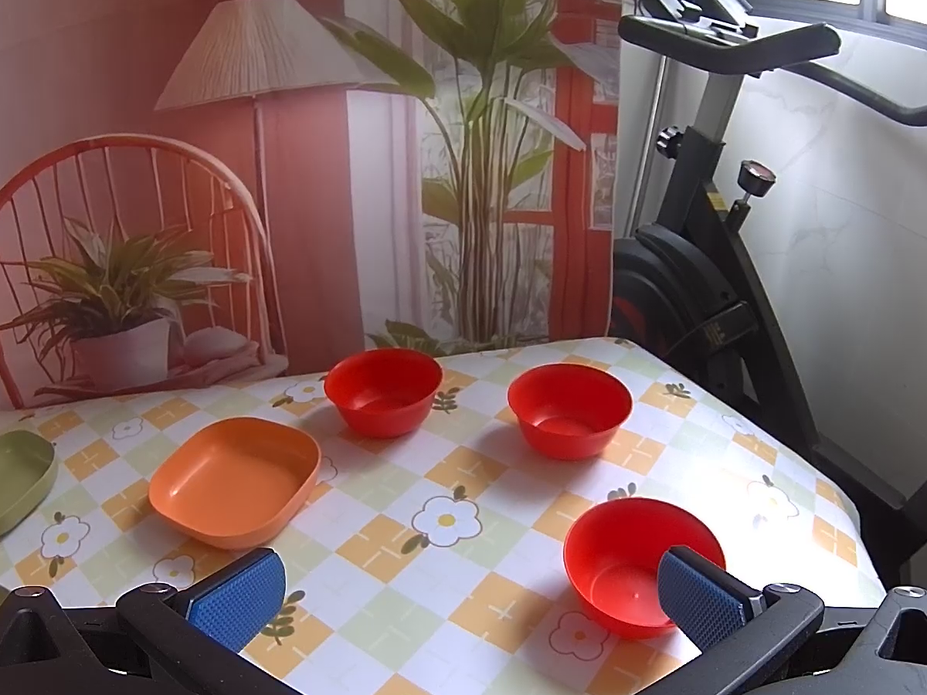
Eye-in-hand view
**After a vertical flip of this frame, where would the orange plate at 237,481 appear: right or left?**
left

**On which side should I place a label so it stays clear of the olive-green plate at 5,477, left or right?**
right

